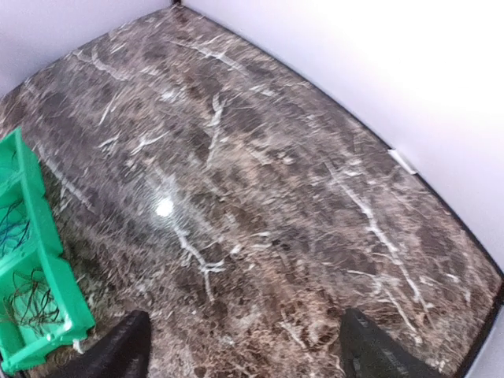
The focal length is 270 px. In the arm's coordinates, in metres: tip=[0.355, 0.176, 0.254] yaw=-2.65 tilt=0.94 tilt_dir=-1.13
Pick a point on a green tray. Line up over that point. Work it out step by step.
Green tray: at (35, 277)
Spot straight below the gripper: (235, 324)
Error right in the picture ≈ -0.289 m
Error up in the picture ≈ 0.031 m
Picture right, in the arm's axes = (cos(yaw), sin(yaw)) = (cos(-2.65), sin(-2.65)) = (-0.882, -0.472)
Picture up, in the arm's axes = (-sin(yaw), cos(yaw)) = (0.472, -0.882)
Move = error right × picture right + error up × picture up = -0.289 × (-0.882, -0.472) + 0.031 × (0.472, -0.882) = (0.270, 0.109) m
New position = tip + move = (0.355, 0.176) + (0.270, 0.109) = (0.625, 0.285) m
Length of the move = √(0.270² + 0.109²) = 0.291 m
Lined up to begin with (within 0.02 m)? 0.291 ≥ 0.02, so no
